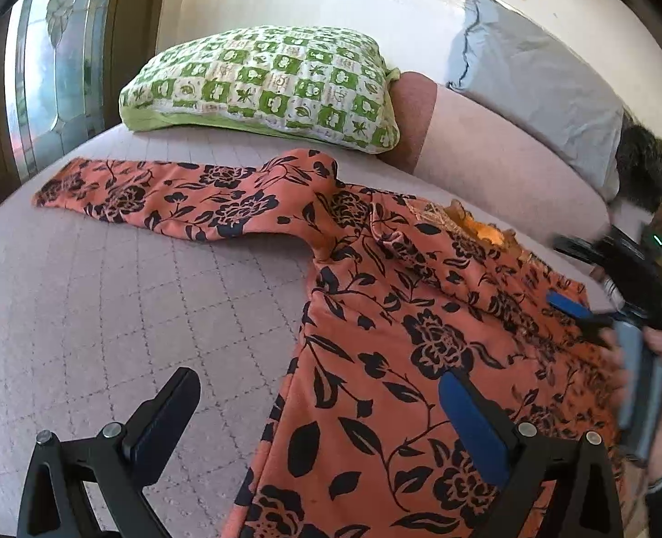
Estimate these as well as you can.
- Point to a mauve bolster, then give the depth in metres.
= (493, 158), 0.522m
- What's the 3D distance the surface at (160, 407) to the surface at (108, 171) (metres)? Number only.
= 0.375
- Camera-to-surface at (417, 65) range (metres)? Number only.
= 0.653
- What's the length of the vector from the surface at (435, 514) to the gold neckline located at (484, 229) (metres)? Number only.
= 0.423
- Where in the image do you see the mauve quilted bed, and how far from the camera (in metres)?
= (91, 304), 0.160m
